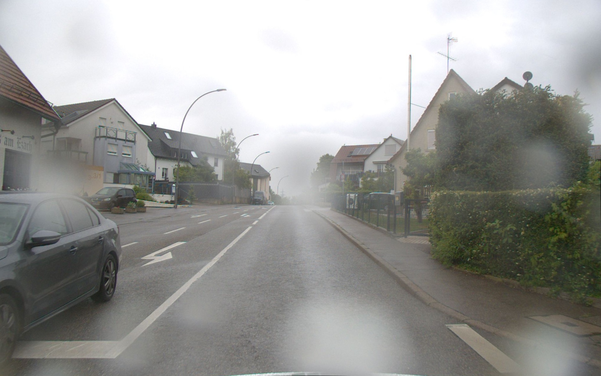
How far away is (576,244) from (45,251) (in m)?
6.52

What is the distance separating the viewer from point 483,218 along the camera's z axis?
8406 mm

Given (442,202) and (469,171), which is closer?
(442,202)

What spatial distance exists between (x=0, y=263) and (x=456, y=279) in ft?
20.6

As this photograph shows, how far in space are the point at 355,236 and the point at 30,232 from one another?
10337mm

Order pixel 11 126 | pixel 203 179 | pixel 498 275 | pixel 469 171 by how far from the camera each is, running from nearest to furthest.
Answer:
pixel 498 275
pixel 469 171
pixel 11 126
pixel 203 179

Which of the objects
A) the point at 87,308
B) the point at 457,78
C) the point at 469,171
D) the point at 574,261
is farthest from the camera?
the point at 457,78

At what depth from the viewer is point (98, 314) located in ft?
20.2

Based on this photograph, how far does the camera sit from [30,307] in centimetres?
464

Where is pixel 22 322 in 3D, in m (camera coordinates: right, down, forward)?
(-2.49, 1.16, 4.45)

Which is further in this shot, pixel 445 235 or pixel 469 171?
pixel 469 171

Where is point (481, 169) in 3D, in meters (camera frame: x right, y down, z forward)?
(4.03, -0.34, 11.57)

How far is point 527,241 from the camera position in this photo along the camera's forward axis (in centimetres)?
743

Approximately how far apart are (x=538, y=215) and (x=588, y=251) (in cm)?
73

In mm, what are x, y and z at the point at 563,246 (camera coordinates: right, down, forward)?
(3508, 795, 6878)

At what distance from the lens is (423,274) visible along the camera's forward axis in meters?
8.47

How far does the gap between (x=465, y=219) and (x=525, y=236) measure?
208 cm

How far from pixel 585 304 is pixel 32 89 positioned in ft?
75.0

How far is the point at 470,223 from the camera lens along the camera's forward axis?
342 inches

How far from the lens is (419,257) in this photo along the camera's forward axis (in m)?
10.3

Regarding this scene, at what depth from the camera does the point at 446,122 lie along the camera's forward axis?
1226 cm

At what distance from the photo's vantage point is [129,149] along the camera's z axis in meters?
55.3

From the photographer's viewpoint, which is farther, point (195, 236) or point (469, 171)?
point (195, 236)
